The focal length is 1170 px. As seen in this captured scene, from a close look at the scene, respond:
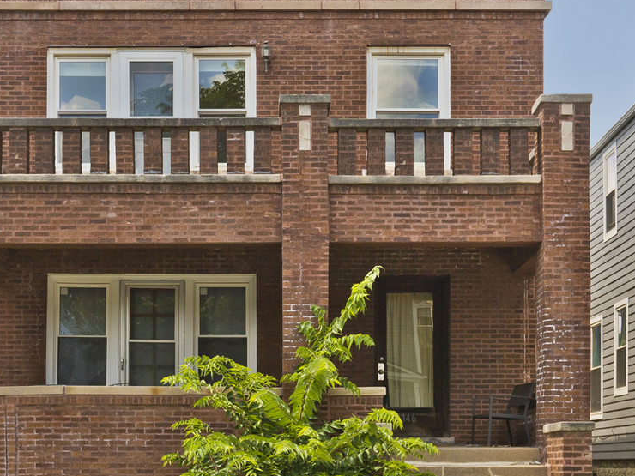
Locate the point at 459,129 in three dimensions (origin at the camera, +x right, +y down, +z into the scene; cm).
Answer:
(153, -118, 1276)

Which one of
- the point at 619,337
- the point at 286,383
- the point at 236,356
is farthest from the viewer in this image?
the point at 619,337

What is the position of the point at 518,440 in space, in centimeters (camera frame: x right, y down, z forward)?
(241, 243, 1429)

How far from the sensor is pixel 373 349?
14.6 meters

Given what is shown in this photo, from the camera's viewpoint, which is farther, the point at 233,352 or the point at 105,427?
the point at 233,352

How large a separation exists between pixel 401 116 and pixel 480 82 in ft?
3.52

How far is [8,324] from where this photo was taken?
46.1ft

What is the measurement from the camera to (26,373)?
14.0 metres

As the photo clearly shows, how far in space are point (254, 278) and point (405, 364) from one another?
222 centimetres

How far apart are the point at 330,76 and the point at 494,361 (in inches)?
160

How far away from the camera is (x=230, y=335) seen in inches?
565

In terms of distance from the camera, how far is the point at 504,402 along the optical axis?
47.0 feet

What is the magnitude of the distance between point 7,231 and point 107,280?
2.10m

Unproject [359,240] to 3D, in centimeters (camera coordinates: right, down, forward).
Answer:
(44, 2, 1253)

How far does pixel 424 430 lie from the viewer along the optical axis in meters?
14.6

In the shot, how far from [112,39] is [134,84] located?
0.62 m

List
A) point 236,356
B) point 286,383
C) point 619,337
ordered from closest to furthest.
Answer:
1. point 286,383
2. point 236,356
3. point 619,337

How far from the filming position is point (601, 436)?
2036 centimetres

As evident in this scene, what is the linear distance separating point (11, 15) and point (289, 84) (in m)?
3.61

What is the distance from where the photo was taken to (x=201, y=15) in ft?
48.2

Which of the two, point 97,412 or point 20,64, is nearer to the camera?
point 97,412

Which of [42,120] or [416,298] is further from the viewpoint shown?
[416,298]

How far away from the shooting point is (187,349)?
46.8 feet
